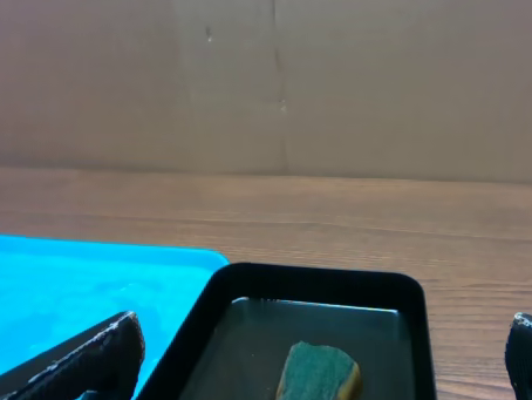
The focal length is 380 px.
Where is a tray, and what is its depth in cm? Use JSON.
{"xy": [267, 306], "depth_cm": 36.3}
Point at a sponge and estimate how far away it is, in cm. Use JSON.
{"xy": [321, 380], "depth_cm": 25.9}
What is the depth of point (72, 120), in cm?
66.6
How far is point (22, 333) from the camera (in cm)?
34.1
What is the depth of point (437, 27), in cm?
52.2
